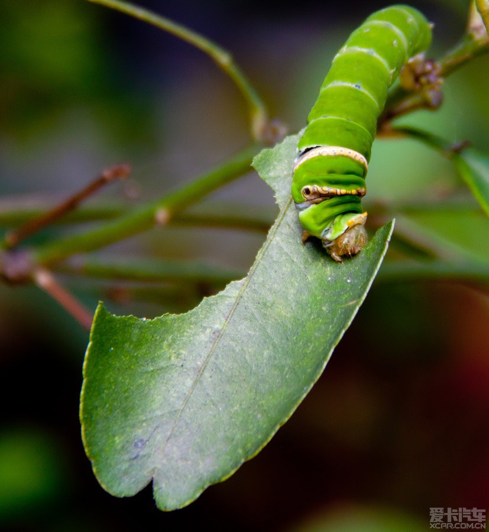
Prompt: What's the actual width across the green leaf at (219, 361)?
A: 2.9 inches
B: 1.7 inches
C: 0.9 inches
Response: C

Prompt: How far does the green leaf at (219, 361) extend at its longest?
A: 1.7 inches
B: 3.6 inches
Response: A

Prompt: how long the brown twig at (66, 205) in real life
A: 0.4 inches
B: 1.8 inches
C: 0.9 inches
Response: C

Prompt: Depth-wise, the green leaf at (219, 361) or the branch at (147, 213): which comes first?
A: the branch
B: the green leaf
Response: B

